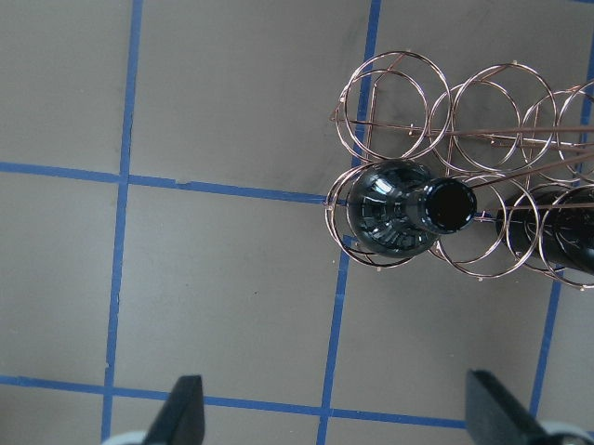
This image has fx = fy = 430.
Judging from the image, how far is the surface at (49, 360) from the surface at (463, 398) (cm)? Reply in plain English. Between the surface at (49, 360) and the surface at (463, 398), the distance is 46.8cm.
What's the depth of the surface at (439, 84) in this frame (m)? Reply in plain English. The surface at (439, 84) lies at roughly 0.449m from the camera.
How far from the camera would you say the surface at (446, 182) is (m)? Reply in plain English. The distance between the lens and the surface at (446, 182) is 0.208m.
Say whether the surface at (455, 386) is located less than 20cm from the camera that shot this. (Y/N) N
